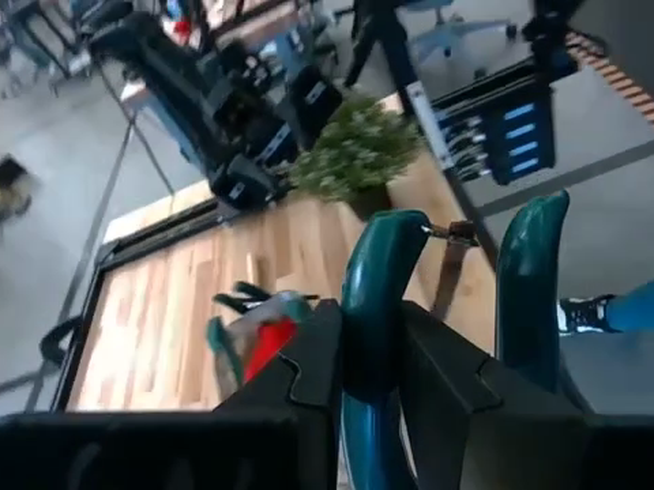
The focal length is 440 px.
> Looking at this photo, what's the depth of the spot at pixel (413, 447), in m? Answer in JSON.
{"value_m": 0.083}
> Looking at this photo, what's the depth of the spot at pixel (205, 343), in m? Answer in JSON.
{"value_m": 0.715}
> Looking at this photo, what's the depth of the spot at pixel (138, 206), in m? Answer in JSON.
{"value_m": 3.061}
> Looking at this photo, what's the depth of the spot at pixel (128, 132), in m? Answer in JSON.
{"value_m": 4.069}
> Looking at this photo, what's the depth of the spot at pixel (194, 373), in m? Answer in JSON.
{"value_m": 0.682}
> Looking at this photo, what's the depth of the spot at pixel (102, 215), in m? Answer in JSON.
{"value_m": 3.190}
